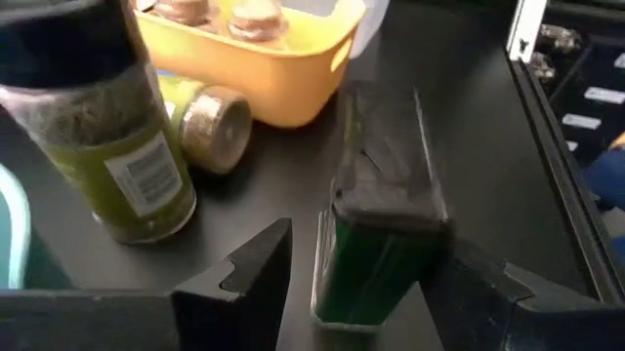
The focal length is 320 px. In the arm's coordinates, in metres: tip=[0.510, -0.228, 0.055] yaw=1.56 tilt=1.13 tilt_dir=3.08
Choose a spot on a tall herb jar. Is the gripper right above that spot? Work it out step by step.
Tall herb jar: at (103, 136)
Where the gripper would land: (344, 234)
Gap right in the image ≈ -0.082 m
Gap up in the image ≈ 0.019 m
Image right, in the arm's axes = (cos(yaw), sin(yaw)) = (cos(1.56), sin(1.56)) = (0.011, 1.000)
Image up, in the arm's axes = (-sin(yaw), cos(yaw)) = (-1.000, 0.011)
Move = gap right * image right + gap up * image up = -0.082 * (0.011, 1.000) + 0.019 * (-1.000, 0.011) = (-0.020, -0.082) m
Target = tip + move = (0.510, -0.228) + (-0.020, -0.082) = (0.490, -0.310) m
Length of the move = sqrt((-0.020)^2 + (-0.082)^2) = 0.084 m
Lined up (within 0.02 m)? 0.084 >= 0.02, so no
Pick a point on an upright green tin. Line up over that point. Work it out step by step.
Upright green tin: at (376, 243)
Where the gripper would land: (344, 234)
Gap right in the image ≈ 0.002 m
Gap up in the image ≈ -0.019 m
Image right, in the arm's axes = (cos(yaw), sin(yaw)) = (cos(1.56), sin(1.56)) = (0.011, 1.000)
Image up, in the arm's axes = (-sin(yaw), cos(yaw)) = (-1.000, 0.011)
Move = gap right * image right + gap up * image up = 0.002 * (0.011, 1.000) + (-0.019) * (-1.000, 0.011) = (0.019, 0.002) m
Target = tip + move = (0.510, -0.228) + (0.019, 0.002) = (0.529, -0.226) m
Length of the move = sqrt(0.019^2 + 0.002^2) = 0.019 m
Lined up before the move (within 0.02 m)? 0.019 < 0.02, so yes
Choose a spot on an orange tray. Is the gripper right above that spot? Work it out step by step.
Orange tray: at (283, 67)
Where the gripper would land: (344, 234)
Gap right in the image ≈ -0.029 m
Gap up in the image ≈ 0.099 m
Image right, in the arm's axes = (cos(yaw), sin(yaw)) = (cos(1.56), sin(1.56)) = (0.011, 1.000)
Image up, in the arm's axes = (-sin(yaw), cos(yaw)) = (-1.000, 0.011)
Move = gap right * image right + gap up * image up = -0.029 * (0.011, 1.000) + 0.099 * (-1.000, 0.011) = (-0.099, -0.028) m
Target = tip + move = (0.510, -0.228) + (-0.099, -0.028) = (0.411, -0.256) m
Length of the move = sqrt((-0.099)^2 + (-0.028)^2) = 0.103 m
Lined up (within 0.02 m)? 0.103 >= 0.02, so no
